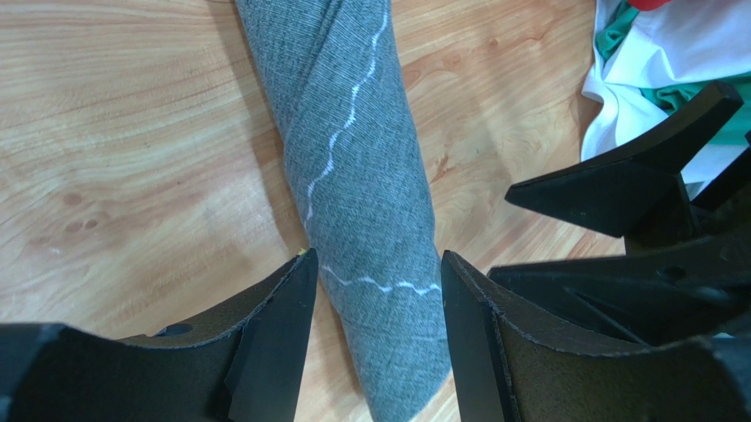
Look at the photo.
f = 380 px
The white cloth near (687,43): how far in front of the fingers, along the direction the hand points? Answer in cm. 25.6 centimetres in the pointing direction.
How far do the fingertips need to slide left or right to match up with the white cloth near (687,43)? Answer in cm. 27.3 centimetres to the right or so.
